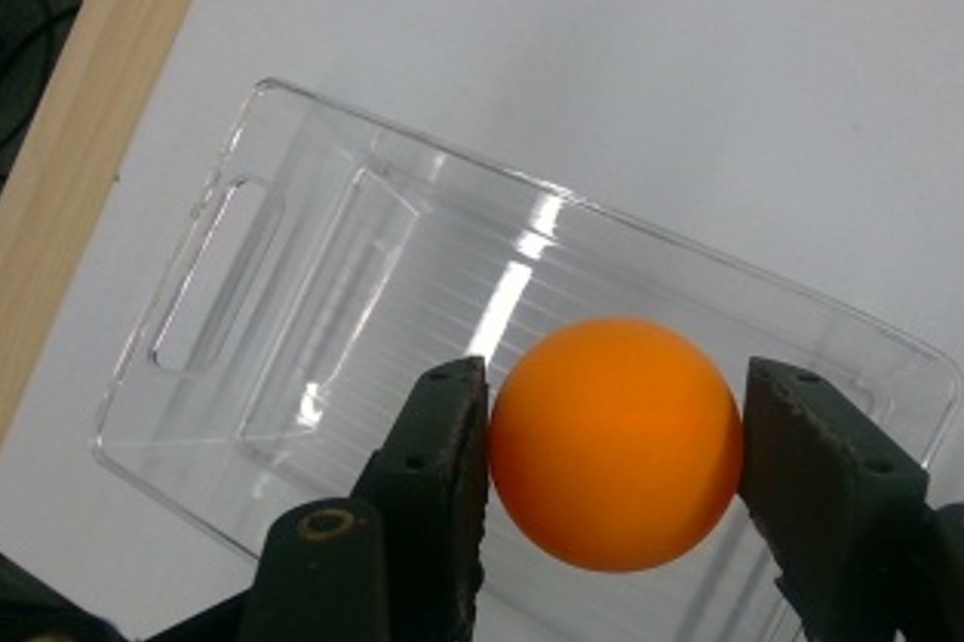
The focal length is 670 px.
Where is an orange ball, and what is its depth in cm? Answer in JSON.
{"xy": [615, 419], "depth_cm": 7.9}
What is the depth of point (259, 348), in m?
0.32
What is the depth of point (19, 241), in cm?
39.0
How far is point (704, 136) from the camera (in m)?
0.28
